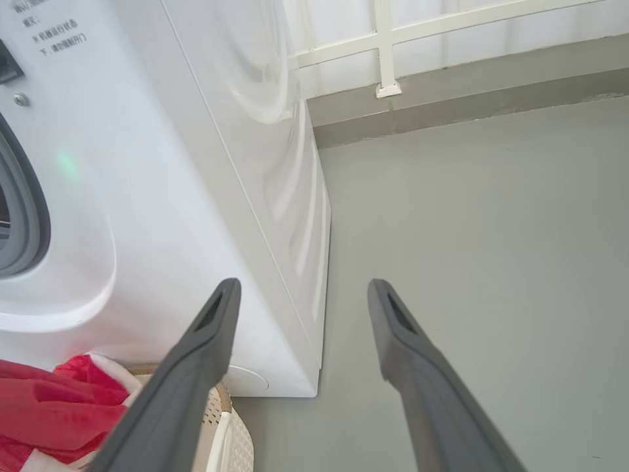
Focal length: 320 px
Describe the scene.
A white front-loading laundry machine stands on a smooth grey floor, with a cream basket and red and white fabric in front of it. A white railing runs along a low grey ledge at the back. Two dark grey gripper fingers reach in from the bottom.
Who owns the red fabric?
I can't tell from the photo who owns it.
Is it pixel (533, 221) or the basket at pixel (228, 426) that's farther from the camera? Reply in plain English.
I think pixel (533, 221).
Tell me the distance from the viewpoint to the white rail at pixel (468, 20). Use m. Reply in plain English.
The depth is 0.982 m.
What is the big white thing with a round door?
It looks like a front-loading washing machine or dryer.
